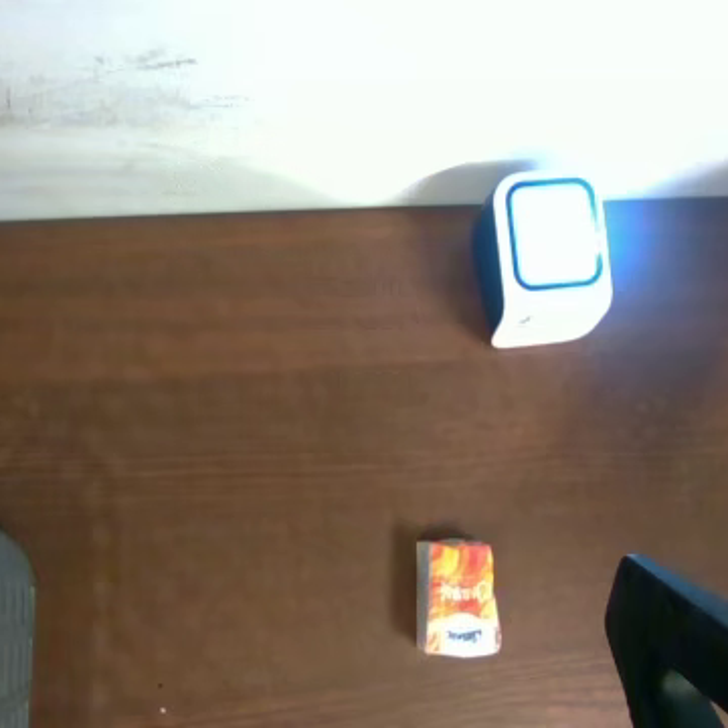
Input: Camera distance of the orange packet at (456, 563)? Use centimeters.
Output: 47.1
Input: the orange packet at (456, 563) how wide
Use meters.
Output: 0.053
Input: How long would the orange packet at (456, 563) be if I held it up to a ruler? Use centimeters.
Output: 7.8
